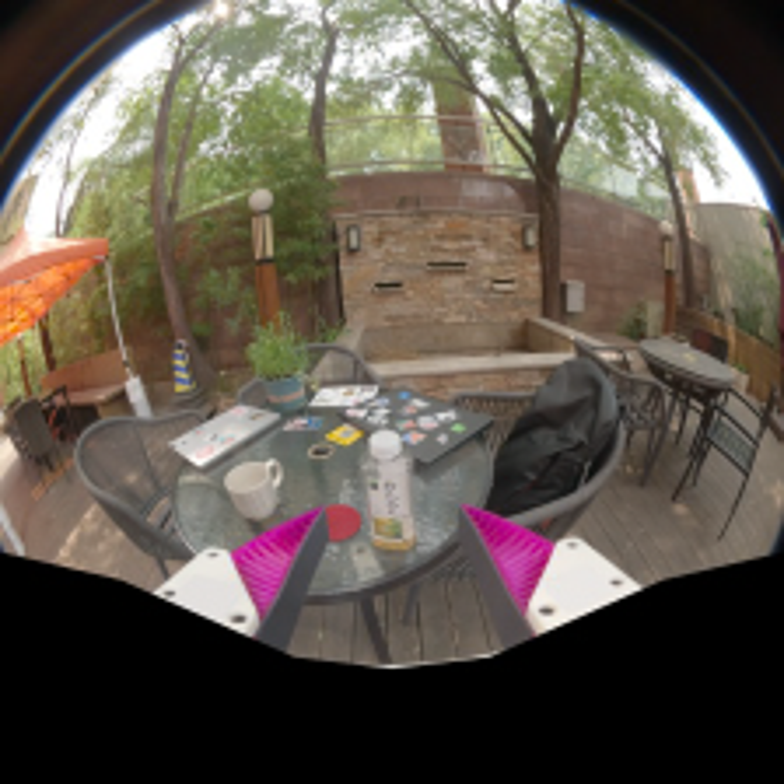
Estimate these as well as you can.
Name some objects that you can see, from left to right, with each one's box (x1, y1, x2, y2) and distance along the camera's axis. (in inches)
- silver laptop: [172, 406, 280, 466]; 32.1 in
- round outdoor table: [175, 410, 494, 662]; 25.3 in
- white mug: [224, 458, 284, 522]; 20.6 in
- potted green plant: [245, 312, 308, 413]; 34.1 in
- red round coaster: [326, 504, 360, 542]; 19.6 in
- black laptop with stickers: [343, 388, 494, 462]; 28.8 in
- clear plastic bottle: [364, 430, 416, 550]; 15.2 in
- gray wicker chair: [402, 392, 626, 623]; 22.9 in
- black backpack: [486, 357, 620, 514]; 24.3 in
- black metal chair: [574, 340, 668, 486]; 42.5 in

